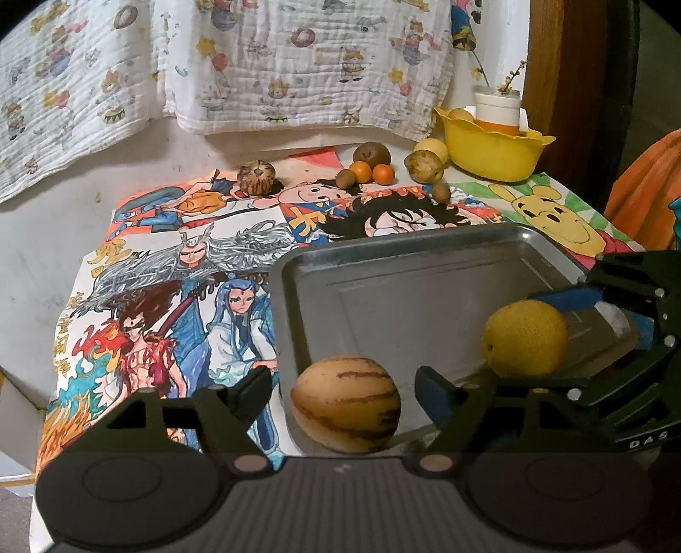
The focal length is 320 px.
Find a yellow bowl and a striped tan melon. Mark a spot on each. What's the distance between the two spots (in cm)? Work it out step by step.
Yellow bowl: pixel (489, 149), depth ~ 42.0 cm
Striped tan melon: pixel (346, 403), depth ~ 11.5 cm
Gap across the image ~ 35.4 cm
Depth gap = 42.0 - 11.5 = 30.5 cm
Straight-line distance = sqrt(gap across the image**2 + depth gap**2) = sqrt(35.4**2 + 30.5**2) = 46.7 cm
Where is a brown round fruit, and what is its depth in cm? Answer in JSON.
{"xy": [256, 178], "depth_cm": 38.8}
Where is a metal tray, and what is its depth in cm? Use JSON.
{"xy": [425, 251], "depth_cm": 30.8}
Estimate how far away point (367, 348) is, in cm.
22.3
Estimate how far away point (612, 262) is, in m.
0.17
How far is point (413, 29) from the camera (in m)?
0.37
